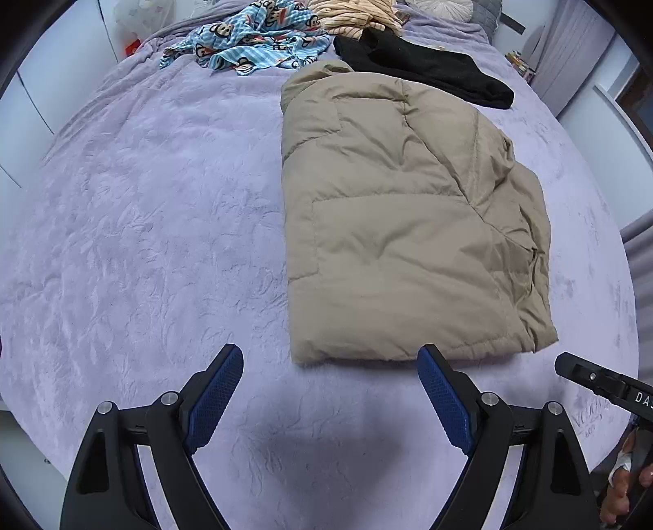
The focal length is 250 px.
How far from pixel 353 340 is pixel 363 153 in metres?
0.150

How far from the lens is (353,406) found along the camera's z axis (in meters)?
0.222

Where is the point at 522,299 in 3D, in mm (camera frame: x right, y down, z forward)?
(179, 19, 183)

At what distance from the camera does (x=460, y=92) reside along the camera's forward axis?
1.430ft

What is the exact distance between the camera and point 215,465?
0.186 meters

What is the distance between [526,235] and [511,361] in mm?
162

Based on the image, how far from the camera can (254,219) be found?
0.285 meters

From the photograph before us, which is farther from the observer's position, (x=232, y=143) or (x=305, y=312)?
(x=232, y=143)

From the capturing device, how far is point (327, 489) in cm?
18.8

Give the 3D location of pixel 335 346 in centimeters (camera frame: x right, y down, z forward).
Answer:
(0.5, 4.7, 17.5)

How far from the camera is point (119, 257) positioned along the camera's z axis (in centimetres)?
24.5

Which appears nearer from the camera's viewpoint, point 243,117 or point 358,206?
point 358,206

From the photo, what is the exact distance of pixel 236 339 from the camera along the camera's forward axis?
0.238 m

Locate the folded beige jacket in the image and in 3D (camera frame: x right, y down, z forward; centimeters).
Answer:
(400,228), at (5.2, -3.7, 17.7)

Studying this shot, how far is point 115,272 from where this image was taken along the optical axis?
0.239m

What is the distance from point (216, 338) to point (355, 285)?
0.515ft

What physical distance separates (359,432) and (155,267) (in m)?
0.289
